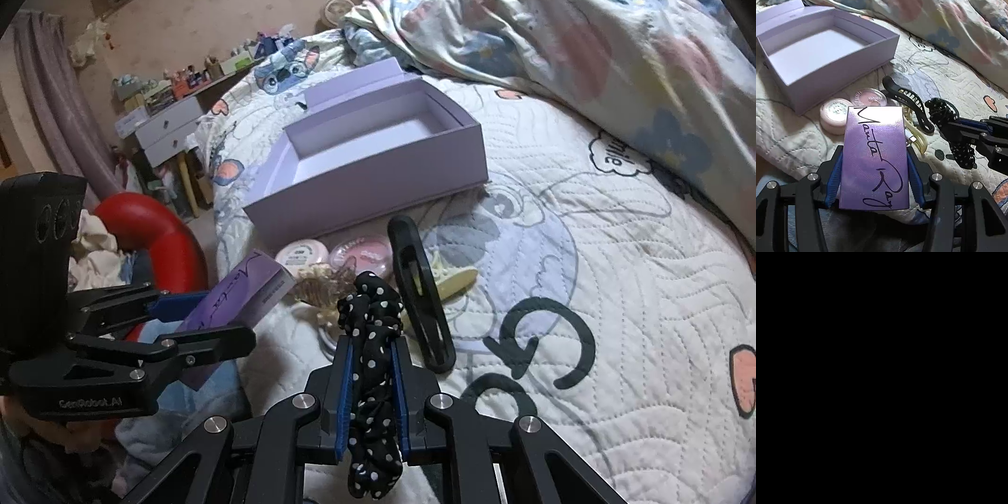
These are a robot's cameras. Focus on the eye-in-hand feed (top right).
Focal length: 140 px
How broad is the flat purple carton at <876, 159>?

approx. 49 mm

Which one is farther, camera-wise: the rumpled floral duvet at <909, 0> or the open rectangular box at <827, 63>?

the rumpled floral duvet

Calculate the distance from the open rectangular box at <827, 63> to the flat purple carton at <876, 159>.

approx. 129 mm

